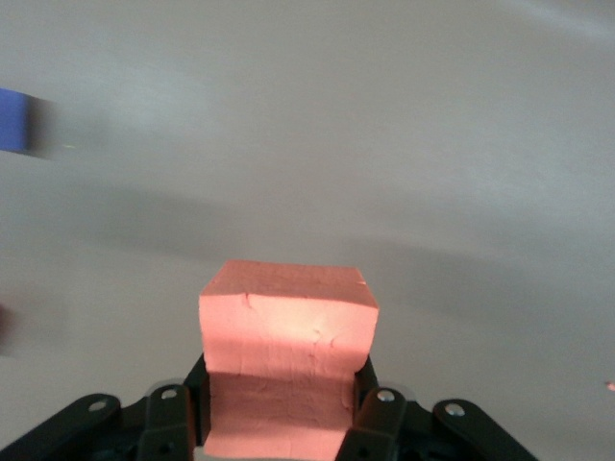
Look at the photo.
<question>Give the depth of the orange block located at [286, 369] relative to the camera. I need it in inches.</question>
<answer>5.0 in</answer>
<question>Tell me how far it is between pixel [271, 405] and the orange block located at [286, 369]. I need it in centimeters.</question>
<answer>1.5 cm</answer>
